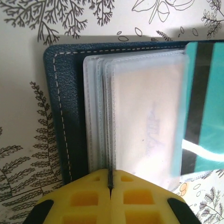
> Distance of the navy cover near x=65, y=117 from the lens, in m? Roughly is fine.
0.08
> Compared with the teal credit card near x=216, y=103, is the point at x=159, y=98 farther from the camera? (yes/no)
no
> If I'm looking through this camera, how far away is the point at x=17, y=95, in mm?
69
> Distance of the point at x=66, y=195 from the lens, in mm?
66
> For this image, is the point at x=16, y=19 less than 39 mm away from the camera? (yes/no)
no
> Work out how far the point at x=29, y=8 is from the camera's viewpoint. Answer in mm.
64
